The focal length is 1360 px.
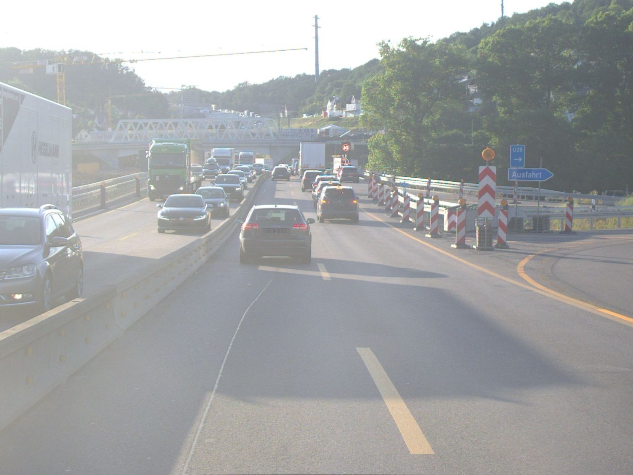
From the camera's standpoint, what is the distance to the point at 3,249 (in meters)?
18.3

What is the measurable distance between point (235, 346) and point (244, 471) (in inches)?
274

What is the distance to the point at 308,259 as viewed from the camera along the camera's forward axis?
31907 mm

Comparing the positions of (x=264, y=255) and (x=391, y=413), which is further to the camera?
(x=264, y=255)

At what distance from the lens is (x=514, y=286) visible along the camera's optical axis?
85.1ft

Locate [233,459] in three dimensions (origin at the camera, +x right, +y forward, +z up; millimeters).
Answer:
(-508, 8298, -1351)

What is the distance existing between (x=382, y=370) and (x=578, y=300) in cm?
1021

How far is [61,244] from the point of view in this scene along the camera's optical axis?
748 inches

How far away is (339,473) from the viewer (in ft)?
26.0

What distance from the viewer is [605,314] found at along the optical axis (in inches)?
776

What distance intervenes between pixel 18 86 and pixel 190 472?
22.6m

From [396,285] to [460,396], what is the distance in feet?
48.0

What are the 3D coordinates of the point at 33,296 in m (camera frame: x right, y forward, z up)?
(-3.78, 18.08, -0.78)

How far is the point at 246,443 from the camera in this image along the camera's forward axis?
8.96 metres

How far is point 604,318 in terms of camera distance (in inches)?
746

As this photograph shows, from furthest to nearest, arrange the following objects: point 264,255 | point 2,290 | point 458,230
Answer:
1. point 458,230
2. point 264,255
3. point 2,290

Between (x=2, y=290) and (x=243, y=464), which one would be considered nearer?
(x=243, y=464)

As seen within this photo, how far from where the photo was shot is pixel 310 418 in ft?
32.8

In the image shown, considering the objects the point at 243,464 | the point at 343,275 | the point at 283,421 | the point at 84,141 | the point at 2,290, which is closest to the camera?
the point at 243,464

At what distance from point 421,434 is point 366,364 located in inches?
163

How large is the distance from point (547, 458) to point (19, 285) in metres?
10.9

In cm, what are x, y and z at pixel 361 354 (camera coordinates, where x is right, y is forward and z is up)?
(47, 1423, -121)
